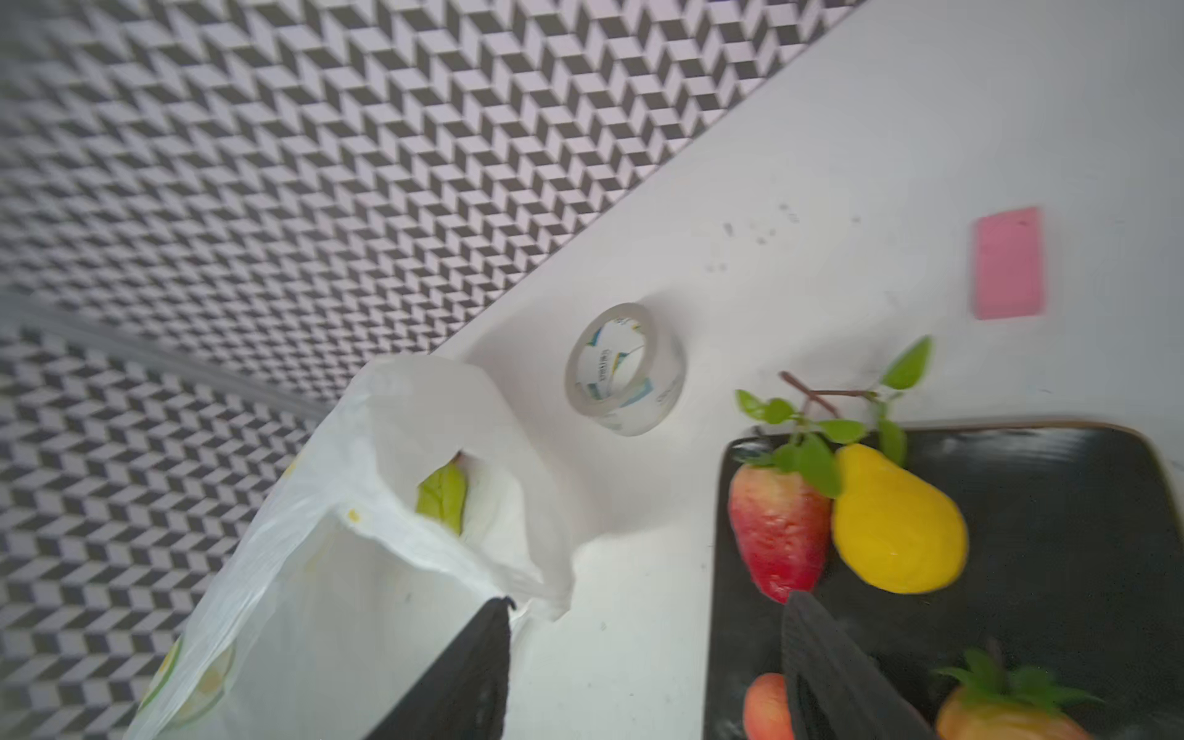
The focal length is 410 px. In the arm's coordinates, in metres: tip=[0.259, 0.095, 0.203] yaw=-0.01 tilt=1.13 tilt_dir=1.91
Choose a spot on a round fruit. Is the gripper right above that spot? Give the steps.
Round fruit: at (898, 525)
Going straight down, the gripper lands at: (821, 632)
Error right in the picture ≈ 0.055 m
Error up in the picture ≈ 0.035 m
Picture right, in the arm's axes = (cos(yaw), sin(yaw)) = (cos(-0.01), sin(-0.01)) = (1.000, -0.010)
Picture up, in the arm's axes = (-sin(yaw), cos(yaw)) = (0.010, 1.000)
Move = error right * picture right + error up * picture up = 0.055 * (1.000, -0.010) + 0.035 * (0.010, 1.000) = (0.055, 0.034) m
New position = tip + move = (0.259, 0.095) + (0.055, 0.034) = (0.314, 0.129) m
Distance to move = sqrt(0.055^2 + 0.034^2) = 0.065 m
Lined up (within 0.02 m)? 0.065 >= 0.02, so no
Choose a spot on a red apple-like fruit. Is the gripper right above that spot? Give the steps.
Red apple-like fruit: at (766, 707)
Going straight down, the gripper lands at: (821, 632)
Error right in the picture ≈ -0.023 m
Error up in the picture ≈ -0.029 m
Picture right, in the arm's axes = (cos(yaw), sin(yaw)) = (cos(-0.01), sin(-0.01)) = (1.000, -0.010)
Picture up, in the arm's axes = (-sin(yaw), cos(yaw)) = (0.010, 1.000)
Move = error right * picture right + error up * picture up = -0.023 * (1.000, -0.010) + (-0.029) * (0.010, 1.000) = (-0.023, -0.029) m
New position = tip + move = (0.259, 0.095) + (-0.023, -0.029) = (0.236, 0.066) m
Distance to move = sqrt((-0.023)^2 + (-0.029)^2) = 0.037 m
Lined up (within 0.02 m)? 0.037 >= 0.02, so no
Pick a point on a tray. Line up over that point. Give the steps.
Tray: at (1070, 584)
Going straight down, the gripper lands at: (821, 632)
Error right in the picture ≈ 0.108 m
Error up in the picture ≈ 0.014 m
Picture right, in the arm's axes = (cos(yaw), sin(yaw)) = (cos(-0.01), sin(-0.01)) = (1.000, -0.010)
Picture up, in the arm's axes = (-sin(yaw), cos(yaw)) = (0.010, 1.000)
Move = error right * picture right + error up * picture up = 0.108 * (1.000, -0.010) + 0.014 * (0.010, 1.000) = (0.108, 0.013) m
New position = tip + move = (0.259, 0.095) + (0.108, 0.013) = (0.367, 0.108) m
Distance to move = sqrt(0.108^2 + 0.013^2) = 0.109 m
Lined up before the move (within 0.02 m)? 0.109 >= 0.02, so no
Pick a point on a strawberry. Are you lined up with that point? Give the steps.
Strawberry: at (779, 512)
Going straight down, the gripper lands at: (821, 632)
Error right in the picture ≈ 0.006 m (measured in the arm's xy plane; from this camera angle, the point appears left of the landing spot)
Error up in the picture ≈ 0.049 m
Picture right, in the arm's axes = (cos(yaw), sin(yaw)) = (cos(-0.01), sin(-0.01)) = (1.000, -0.010)
Picture up, in the arm's axes = (-sin(yaw), cos(yaw)) = (0.010, 1.000)
Move = error right * picture right + error up * picture up = 0.006 * (1.000, -0.010) + 0.049 * (0.010, 1.000) = (0.006, 0.049) m
New position = tip + move = (0.259, 0.095) + (0.006, 0.049) = (0.265, 0.144) m
Distance to move = sqrt(0.006^2 + 0.049^2) = 0.049 m
Lined up (within 0.02 m)? 0.049 >= 0.02, so no
